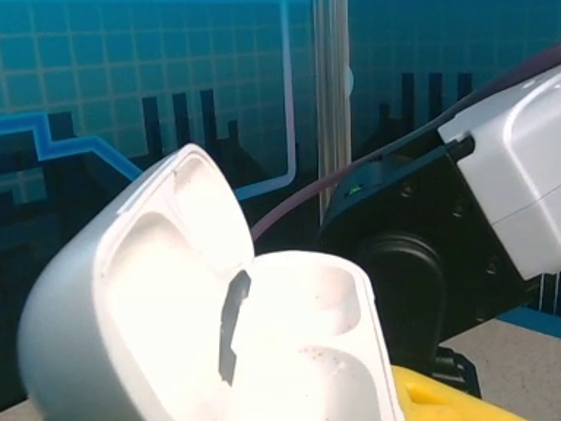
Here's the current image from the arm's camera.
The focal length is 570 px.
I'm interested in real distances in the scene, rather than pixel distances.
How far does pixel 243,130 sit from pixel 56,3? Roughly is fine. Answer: 11 in
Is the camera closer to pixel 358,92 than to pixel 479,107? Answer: no
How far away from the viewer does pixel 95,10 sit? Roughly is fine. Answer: 24 in
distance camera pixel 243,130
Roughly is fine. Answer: 31 in
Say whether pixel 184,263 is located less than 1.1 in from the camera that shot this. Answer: no
